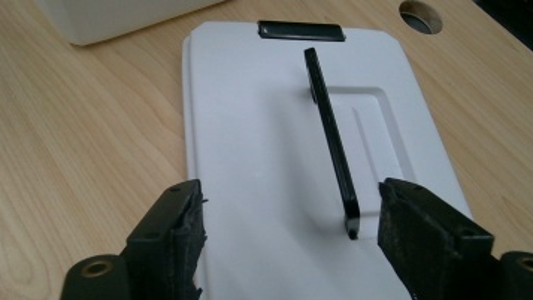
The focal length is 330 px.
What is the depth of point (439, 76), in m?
0.298
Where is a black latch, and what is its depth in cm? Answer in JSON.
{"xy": [300, 29], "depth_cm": 24.7}
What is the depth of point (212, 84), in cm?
21.0
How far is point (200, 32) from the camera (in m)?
0.226
